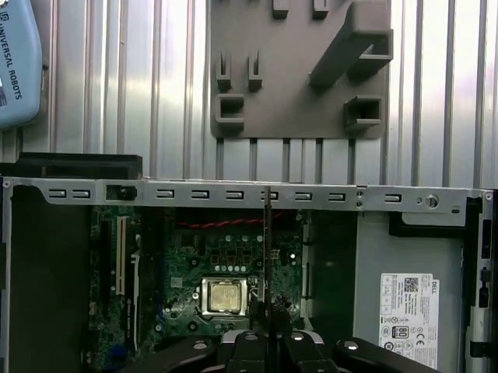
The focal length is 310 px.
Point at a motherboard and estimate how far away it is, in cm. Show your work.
Pixel: (170, 279)
Endpoints: (90, 288), (301, 299)
Apparent span = √((301 − 90)² + (299 − 288)²) = 211 px
True span ≈ 24.3 cm
Distance = focal length × true span ÷ apparent span = 310 × 24.3 ÷ 211 = 35.7 cm
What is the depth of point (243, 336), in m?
0.113
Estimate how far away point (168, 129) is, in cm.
36.5
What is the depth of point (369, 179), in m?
0.372
